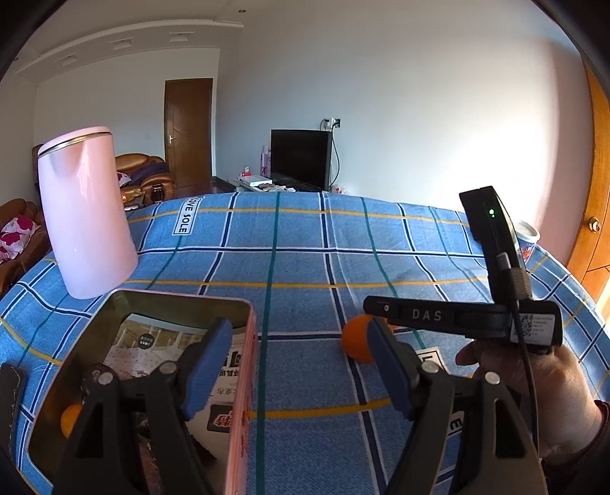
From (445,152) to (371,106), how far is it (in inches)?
23.54

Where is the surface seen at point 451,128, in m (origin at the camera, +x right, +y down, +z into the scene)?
(0.817, -0.702, 0.892)

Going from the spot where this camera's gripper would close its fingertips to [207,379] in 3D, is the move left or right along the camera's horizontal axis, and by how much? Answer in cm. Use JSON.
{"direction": "left", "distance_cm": 3.6}

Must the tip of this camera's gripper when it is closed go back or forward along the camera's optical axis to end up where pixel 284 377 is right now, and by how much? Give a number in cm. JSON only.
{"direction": "forward", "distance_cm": 4.3}

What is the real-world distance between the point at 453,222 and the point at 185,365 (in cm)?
51.4

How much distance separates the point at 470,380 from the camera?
2.45 inches

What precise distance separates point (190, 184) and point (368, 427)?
15.097ft

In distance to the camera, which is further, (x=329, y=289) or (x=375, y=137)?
(x=375, y=137)

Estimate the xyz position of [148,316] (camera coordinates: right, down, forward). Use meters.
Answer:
(-0.157, 0.059, 0.202)

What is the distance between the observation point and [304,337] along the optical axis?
0.696ft

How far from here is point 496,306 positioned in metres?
0.09

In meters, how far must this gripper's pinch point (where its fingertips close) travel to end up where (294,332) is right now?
0.09

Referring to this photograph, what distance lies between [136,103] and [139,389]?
176.39 inches

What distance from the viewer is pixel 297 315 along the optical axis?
23.6cm

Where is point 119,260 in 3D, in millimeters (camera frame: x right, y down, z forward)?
(-247, -1, 253)

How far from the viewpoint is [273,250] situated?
340 mm

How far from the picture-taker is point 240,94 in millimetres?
2579

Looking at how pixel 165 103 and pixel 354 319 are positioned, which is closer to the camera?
pixel 354 319

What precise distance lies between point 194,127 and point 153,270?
4325 millimetres

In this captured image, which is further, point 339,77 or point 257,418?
point 339,77

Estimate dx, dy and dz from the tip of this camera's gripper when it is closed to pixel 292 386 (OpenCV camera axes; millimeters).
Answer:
(-5, 65, 36)

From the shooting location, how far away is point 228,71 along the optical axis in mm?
2697

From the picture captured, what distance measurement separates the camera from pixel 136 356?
16.5cm

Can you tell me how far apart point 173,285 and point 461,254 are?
491 millimetres

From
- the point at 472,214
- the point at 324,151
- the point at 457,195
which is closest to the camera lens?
the point at 472,214

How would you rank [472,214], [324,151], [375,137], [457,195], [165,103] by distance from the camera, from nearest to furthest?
1. [472,214]
2. [457,195]
3. [375,137]
4. [324,151]
5. [165,103]

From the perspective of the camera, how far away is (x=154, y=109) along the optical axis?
9.126 ft
